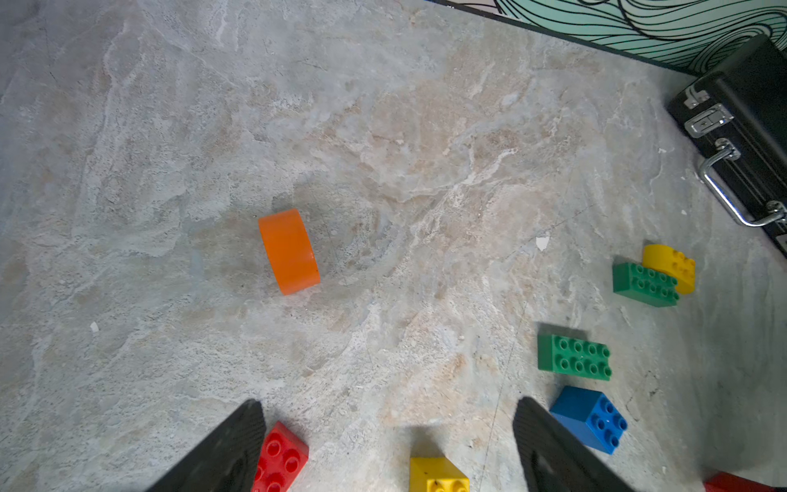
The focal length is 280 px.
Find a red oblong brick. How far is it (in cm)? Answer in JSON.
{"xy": [279, 458], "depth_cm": 18.7}
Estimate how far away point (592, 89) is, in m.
0.386
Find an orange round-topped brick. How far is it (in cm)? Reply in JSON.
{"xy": [288, 251], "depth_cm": 20.5}
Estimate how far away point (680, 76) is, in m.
0.445
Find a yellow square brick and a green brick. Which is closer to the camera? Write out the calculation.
Yellow square brick: at (439, 475), depth: about 19.6 cm
Green brick: at (644, 284), depth: about 29.3 cm
Compare the depths: 19.6 < 29.3
Closer: yellow square brick
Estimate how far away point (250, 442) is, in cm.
8.5
